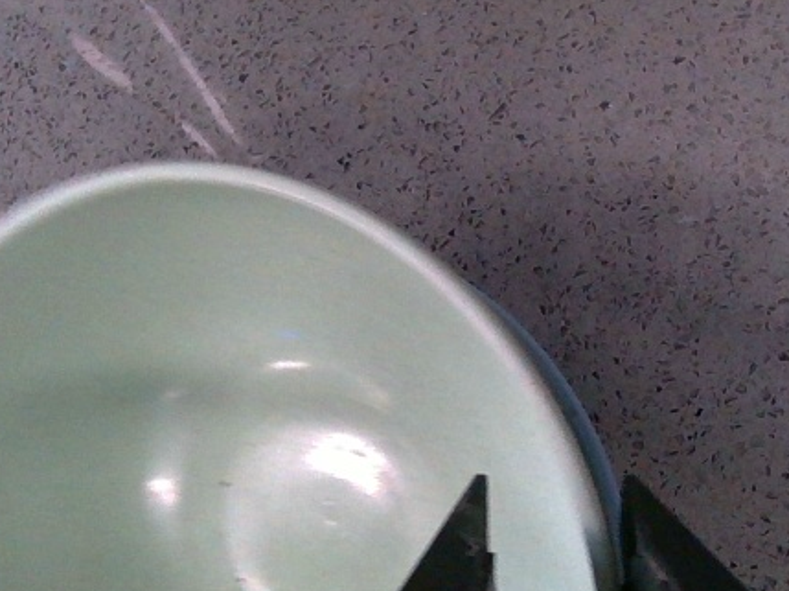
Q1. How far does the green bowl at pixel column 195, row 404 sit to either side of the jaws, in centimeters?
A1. 6.8 centimeters left

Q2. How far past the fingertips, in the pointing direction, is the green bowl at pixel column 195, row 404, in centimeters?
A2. 5.0 centimeters

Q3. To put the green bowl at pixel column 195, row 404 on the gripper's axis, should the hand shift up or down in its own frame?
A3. down

